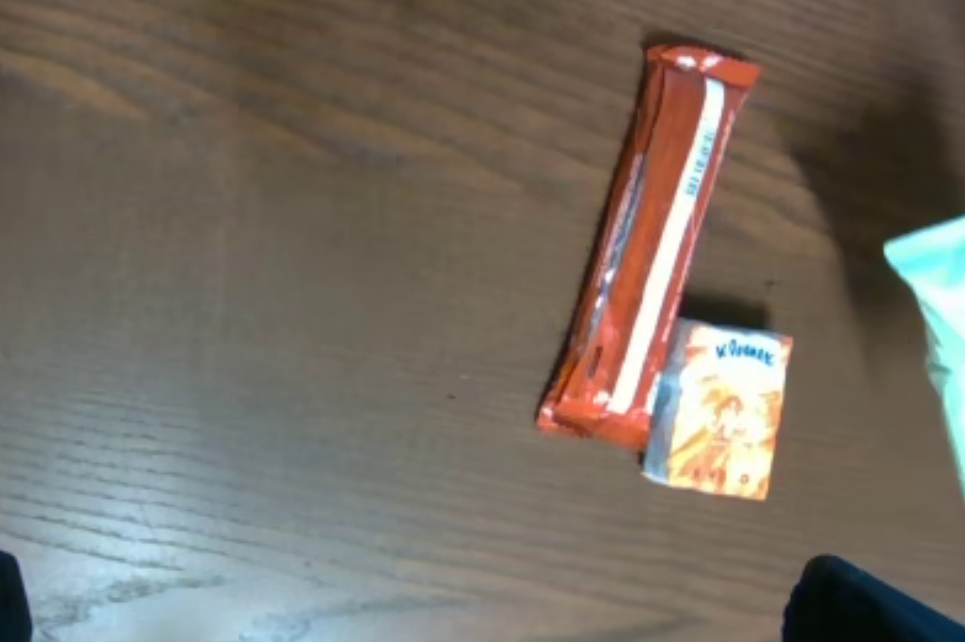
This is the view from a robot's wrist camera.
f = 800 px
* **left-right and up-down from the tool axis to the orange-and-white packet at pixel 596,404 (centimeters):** right: 8.6 and down: 11.6
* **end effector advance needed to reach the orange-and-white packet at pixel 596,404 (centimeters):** 22.7
